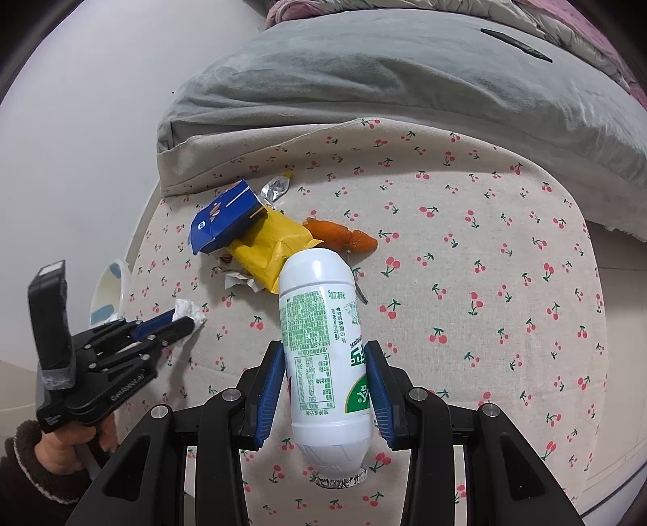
In the depth comparison of the tissue and the green label, the closer one is the green label.
A gripper closing on the green label needs an opening of about 1.2 inches.
A straight line from the grey blanket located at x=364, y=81 to the green label located at x=323, y=352 would be 9.4 inches long.
The silver foil scrap has a depth from the camera of 10.2 inches.
